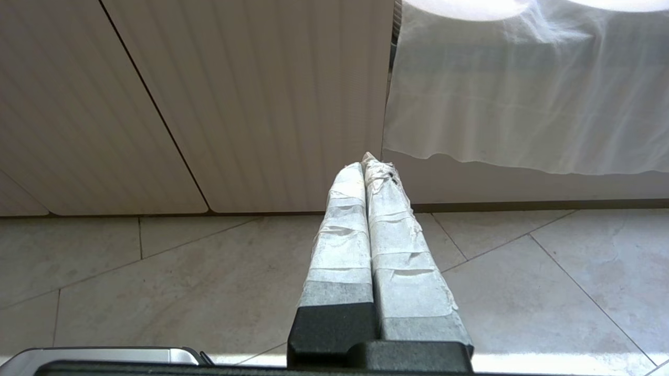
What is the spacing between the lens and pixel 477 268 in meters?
0.780

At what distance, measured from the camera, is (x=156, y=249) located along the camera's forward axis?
0.852 m

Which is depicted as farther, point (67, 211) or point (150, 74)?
point (67, 211)

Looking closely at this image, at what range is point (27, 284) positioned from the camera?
0.802 metres

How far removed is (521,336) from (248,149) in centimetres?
67.6

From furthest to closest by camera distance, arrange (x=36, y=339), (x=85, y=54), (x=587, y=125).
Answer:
(x=36, y=339) > (x=587, y=125) > (x=85, y=54)

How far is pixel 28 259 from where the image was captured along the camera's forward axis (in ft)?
2.776

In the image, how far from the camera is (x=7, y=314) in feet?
2.484

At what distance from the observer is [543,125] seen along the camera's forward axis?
2.089 feet

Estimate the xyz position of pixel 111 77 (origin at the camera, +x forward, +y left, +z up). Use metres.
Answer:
(0.562, 0.375, 0.185)

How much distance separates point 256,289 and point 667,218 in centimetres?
105.0

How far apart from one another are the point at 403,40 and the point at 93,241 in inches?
35.27

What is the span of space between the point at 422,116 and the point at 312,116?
20.4cm

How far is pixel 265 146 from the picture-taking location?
2.249 ft

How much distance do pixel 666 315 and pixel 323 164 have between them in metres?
0.789

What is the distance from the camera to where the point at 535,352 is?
658 mm

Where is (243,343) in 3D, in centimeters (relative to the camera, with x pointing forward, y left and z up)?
(69.7, 18.9, -32.3)

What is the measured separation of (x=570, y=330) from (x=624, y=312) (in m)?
0.133

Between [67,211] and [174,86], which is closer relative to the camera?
[174,86]

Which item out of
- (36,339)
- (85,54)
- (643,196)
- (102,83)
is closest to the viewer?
(85,54)

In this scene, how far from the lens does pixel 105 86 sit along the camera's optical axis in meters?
0.575

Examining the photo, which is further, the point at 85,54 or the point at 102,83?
the point at 102,83

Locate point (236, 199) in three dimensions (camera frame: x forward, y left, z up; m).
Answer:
(0.819, 0.238, -0.027)
